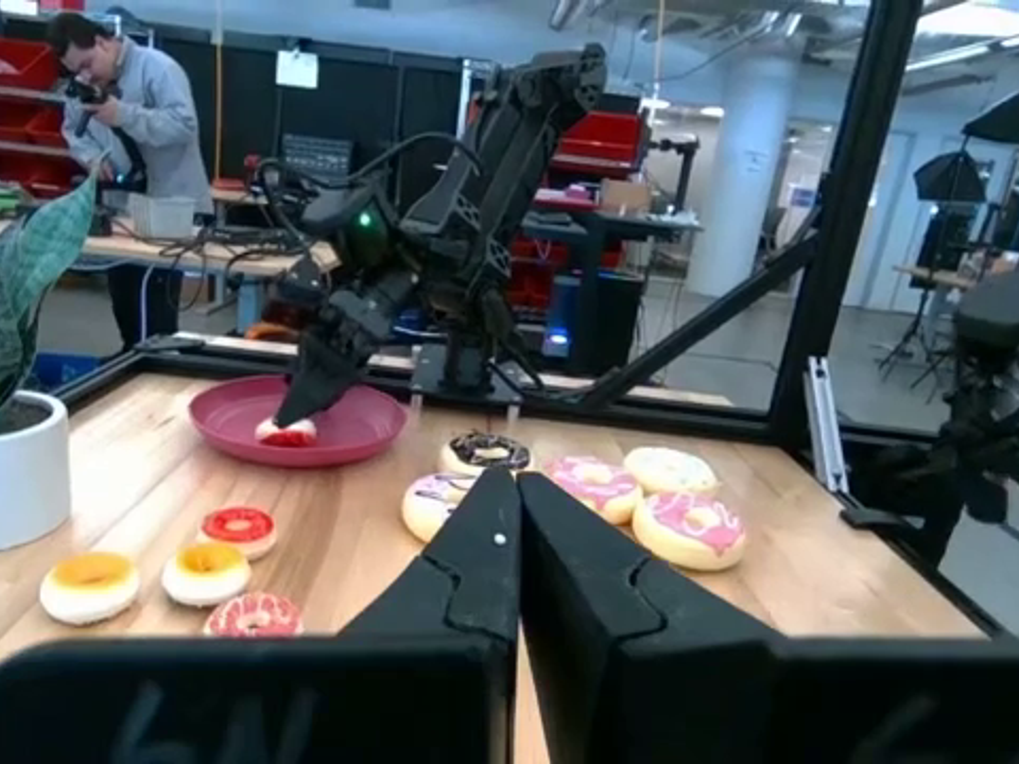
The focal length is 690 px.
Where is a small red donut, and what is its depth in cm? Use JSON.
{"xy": [257, 616], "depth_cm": 36.4}
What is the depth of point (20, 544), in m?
0.43
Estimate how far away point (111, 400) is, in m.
0.67
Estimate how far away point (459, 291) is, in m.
0.70
